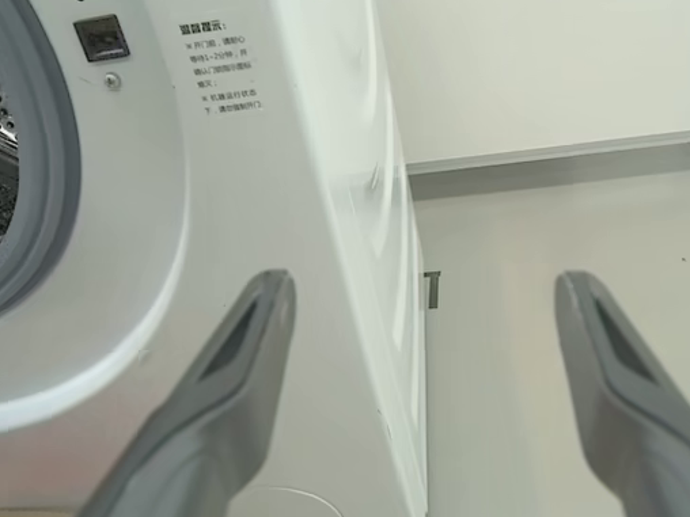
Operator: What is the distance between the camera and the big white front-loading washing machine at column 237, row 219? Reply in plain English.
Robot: 35.4 cm.
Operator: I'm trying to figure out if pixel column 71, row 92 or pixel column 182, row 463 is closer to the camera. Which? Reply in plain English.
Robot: Pixel column 182, row 463 is in front.
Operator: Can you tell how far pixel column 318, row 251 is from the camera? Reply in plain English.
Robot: 36.1 cm, roughly.
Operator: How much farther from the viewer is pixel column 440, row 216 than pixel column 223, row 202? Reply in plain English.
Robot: Around 65.8 cm, I think.
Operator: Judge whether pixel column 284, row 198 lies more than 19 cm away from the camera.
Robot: yep
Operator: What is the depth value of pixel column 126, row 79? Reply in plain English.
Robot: Looks like 33.5 cm.
